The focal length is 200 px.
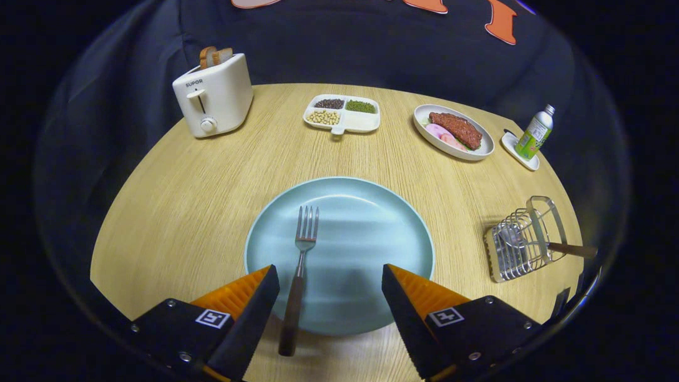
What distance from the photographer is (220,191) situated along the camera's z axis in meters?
0.28

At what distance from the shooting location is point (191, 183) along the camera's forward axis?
11.21 inches

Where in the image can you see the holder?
[518,248]

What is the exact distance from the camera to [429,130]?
0.37m

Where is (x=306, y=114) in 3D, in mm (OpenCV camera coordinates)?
(-68, -182, 392)

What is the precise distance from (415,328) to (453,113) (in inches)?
20.90

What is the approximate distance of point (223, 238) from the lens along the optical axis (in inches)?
8.99

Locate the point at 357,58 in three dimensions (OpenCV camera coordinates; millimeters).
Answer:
(65, -487, 527)

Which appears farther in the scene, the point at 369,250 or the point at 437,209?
the point at 437,209

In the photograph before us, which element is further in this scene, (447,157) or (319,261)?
(447,157)

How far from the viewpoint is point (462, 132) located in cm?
37.1

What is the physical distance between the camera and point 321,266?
8.35 inches

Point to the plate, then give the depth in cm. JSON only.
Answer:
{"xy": [387, 229], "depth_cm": 24.4}

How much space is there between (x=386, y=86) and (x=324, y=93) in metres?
0.25

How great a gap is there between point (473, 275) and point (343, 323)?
178mm

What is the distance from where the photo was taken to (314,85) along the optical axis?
551 mm

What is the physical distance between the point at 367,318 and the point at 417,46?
2.499 ft

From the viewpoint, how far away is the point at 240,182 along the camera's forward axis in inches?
11.41

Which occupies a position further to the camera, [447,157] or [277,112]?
[277,112]

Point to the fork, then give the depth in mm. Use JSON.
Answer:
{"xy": [299, 279], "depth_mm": 182}
